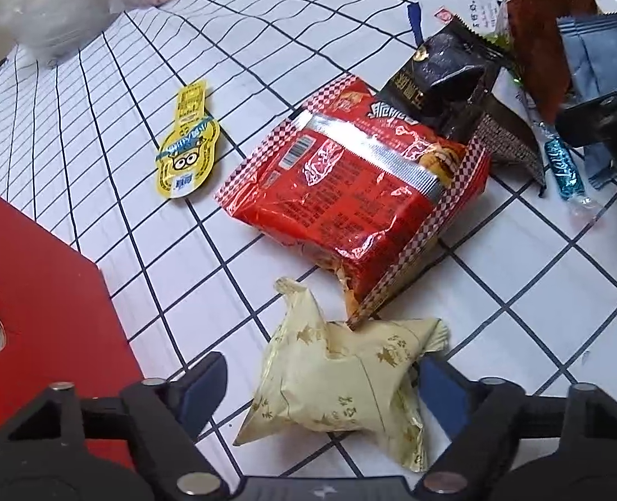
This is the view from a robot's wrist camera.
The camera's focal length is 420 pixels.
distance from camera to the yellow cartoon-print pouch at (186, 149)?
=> 27.5 cm.
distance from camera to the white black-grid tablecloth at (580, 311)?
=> 15.3 cm.
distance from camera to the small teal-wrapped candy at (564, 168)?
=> 17.7 cm.
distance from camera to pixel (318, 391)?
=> 13.2 cm.
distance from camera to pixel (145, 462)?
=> 6.7 cm.
